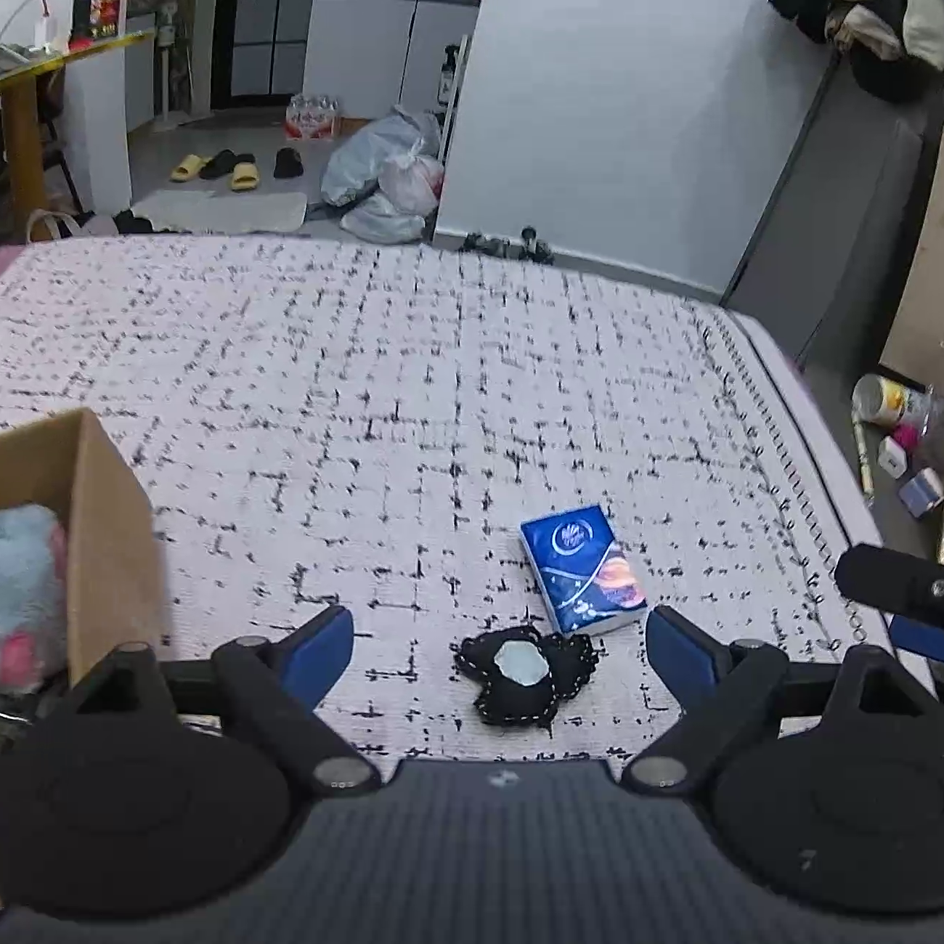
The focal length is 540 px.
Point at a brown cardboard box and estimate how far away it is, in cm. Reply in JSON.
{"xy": [62, 463], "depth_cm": 19.3}
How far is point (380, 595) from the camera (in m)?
0.278
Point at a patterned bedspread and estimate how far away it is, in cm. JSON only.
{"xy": [348, 424], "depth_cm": 35.5}
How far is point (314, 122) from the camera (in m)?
1.894
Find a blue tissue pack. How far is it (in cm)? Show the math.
Location: (587, 578)
Edges: (563, 512), (606, 631)
Apparent span = √((606 − 563)² + (631 − 512)²) = 127 px
Real span ≈ 7.3 cm
Distance = focal length × real span ÷ apparent span = 540 × 7.3 ÷ 127 = 31.0 cm
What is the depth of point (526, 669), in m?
0.255
